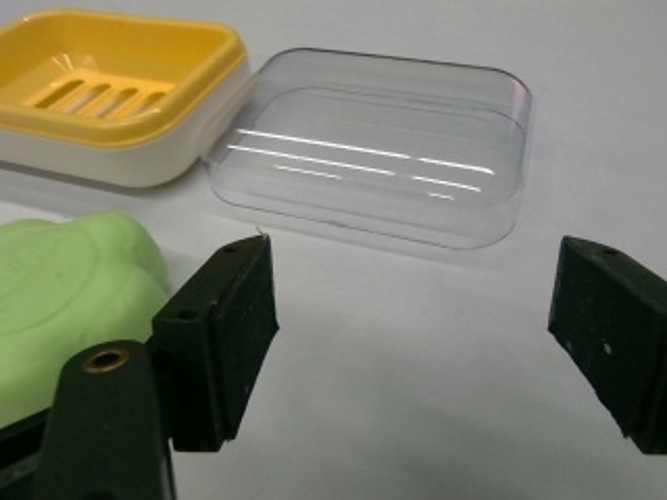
At what distance from the camera does the dish at pixel <90, 94> appear, in meters?
0.248
Estimate how far from the lens the lid at pixel <382, 146> is. (Unit: meters)
0.206
What is the Euclidean distance between the soap at pixel <32, 303> and the spot at <359, 80>, in meters?
0.185
Need the camera-distance difference: the spot at <620, 136> minus the soap at pixel <32, 303>. (Unit: meters)
0.077
Need depth of the spot at <121, 346> from the camera. (Unit: meters)
0.070
